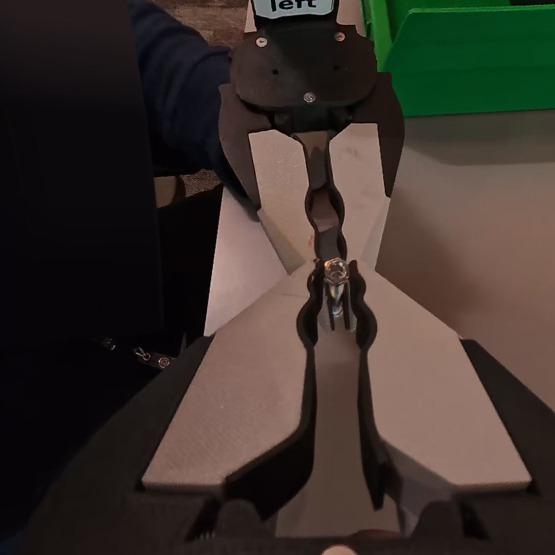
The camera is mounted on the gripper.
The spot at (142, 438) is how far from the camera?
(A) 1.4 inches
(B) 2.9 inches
B

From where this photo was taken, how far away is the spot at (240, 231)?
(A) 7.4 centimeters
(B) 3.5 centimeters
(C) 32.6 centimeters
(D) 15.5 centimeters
C

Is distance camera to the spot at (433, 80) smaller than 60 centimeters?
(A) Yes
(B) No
A

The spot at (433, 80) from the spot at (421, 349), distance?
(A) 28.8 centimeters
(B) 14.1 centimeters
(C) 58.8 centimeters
A

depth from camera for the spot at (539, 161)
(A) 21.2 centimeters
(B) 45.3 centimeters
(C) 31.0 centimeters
C

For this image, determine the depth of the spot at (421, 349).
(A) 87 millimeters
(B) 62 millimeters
A

